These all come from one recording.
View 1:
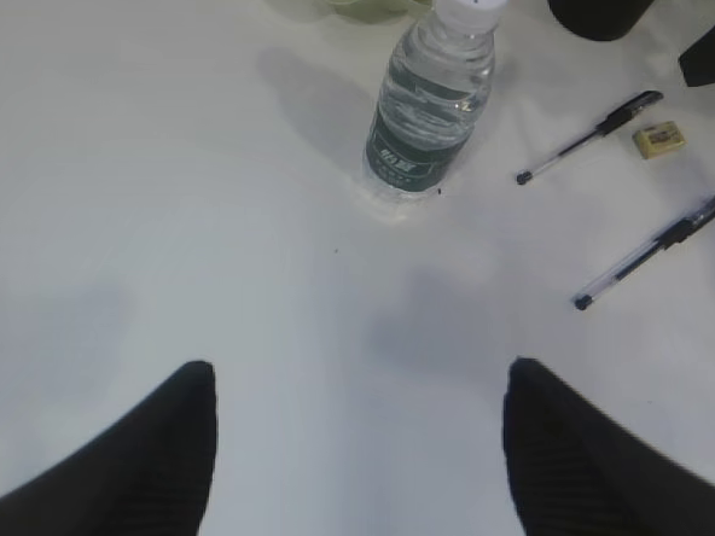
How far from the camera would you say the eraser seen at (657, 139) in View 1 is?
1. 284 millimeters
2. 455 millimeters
2. 455 millimeters
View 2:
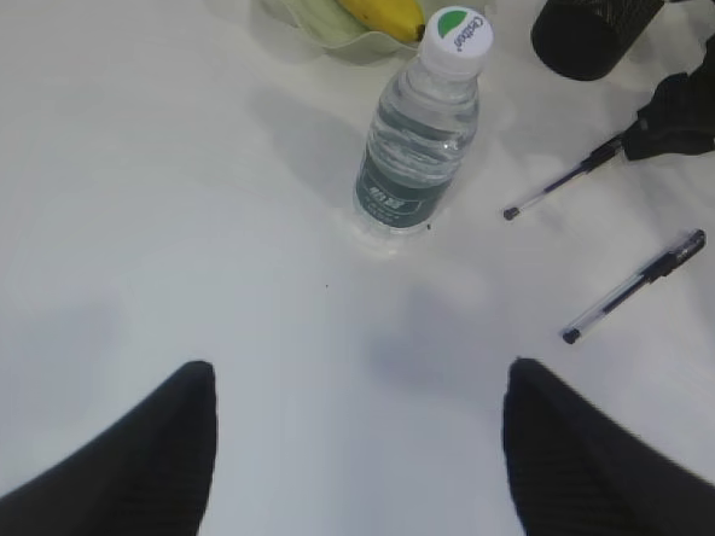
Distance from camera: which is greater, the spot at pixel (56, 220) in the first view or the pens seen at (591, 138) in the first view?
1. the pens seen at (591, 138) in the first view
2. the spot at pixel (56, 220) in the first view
1. the pens seen at (591, 138) in the first view
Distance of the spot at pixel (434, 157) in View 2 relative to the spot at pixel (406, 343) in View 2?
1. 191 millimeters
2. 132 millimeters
2. 132 millimeters
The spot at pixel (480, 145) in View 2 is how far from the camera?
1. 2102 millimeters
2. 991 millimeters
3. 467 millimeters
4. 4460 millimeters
3. 467 millimeters
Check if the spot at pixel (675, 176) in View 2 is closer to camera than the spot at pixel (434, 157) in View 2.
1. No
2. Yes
1. No
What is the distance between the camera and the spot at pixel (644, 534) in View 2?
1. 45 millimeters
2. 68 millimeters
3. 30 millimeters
2. 68 millimeters
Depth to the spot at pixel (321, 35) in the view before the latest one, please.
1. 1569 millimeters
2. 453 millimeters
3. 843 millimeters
2. 453 millimeters
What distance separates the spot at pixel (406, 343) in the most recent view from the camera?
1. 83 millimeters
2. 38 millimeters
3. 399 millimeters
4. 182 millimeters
3. 399 millimeters
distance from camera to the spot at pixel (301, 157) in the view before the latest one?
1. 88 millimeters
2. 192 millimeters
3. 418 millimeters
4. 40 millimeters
3. 418 millimeters
